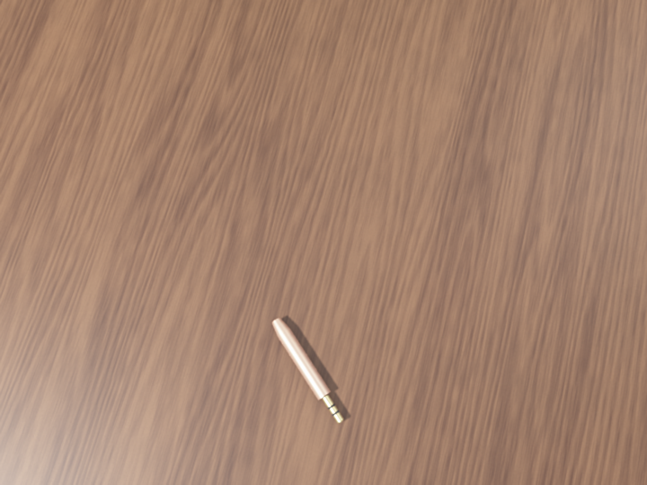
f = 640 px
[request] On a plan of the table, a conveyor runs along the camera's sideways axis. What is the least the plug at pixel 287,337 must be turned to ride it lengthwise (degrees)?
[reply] 57°
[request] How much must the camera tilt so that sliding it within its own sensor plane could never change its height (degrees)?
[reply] 14°
